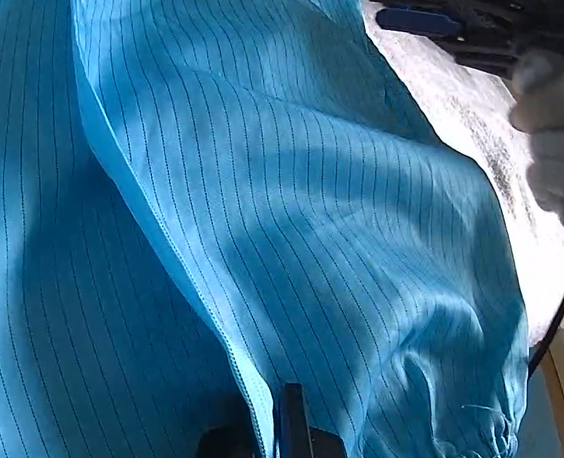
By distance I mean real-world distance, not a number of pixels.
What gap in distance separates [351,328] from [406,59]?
0.898 feet

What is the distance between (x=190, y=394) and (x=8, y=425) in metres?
0.05

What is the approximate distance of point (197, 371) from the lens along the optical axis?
0.11m

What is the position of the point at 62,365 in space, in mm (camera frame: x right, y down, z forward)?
(-57, 34, 98)

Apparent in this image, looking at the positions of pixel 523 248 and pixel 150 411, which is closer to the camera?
pixel 150 411

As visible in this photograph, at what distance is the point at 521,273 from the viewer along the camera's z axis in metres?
0.26

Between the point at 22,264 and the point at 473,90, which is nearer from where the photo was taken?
the point at 22,264

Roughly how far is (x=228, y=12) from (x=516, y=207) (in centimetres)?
25.7

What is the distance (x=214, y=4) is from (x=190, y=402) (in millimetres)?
178

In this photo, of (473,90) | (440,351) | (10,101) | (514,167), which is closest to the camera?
(10,101)

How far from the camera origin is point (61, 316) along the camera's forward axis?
0.10 meters

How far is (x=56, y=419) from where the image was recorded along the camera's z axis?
9.1 centimetres

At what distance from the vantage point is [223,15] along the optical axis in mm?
189

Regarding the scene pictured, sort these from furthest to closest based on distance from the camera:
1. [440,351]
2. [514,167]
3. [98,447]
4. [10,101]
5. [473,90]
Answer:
[473,90] > [514,167] > [440,351] > [10,101] > [98,447]

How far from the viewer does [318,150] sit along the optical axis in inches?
6.57

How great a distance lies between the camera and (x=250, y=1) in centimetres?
20.1

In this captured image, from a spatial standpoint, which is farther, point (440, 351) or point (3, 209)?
point (440, 351)

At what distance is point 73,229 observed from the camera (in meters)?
0.12

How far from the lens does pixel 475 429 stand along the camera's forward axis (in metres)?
0.14

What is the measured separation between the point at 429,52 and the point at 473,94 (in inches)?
2.75

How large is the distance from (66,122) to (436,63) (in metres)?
0.36

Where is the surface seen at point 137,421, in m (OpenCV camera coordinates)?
(-0.038, 0.049, 0.100)

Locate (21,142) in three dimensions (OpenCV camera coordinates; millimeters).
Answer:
(-80, -30, 115)
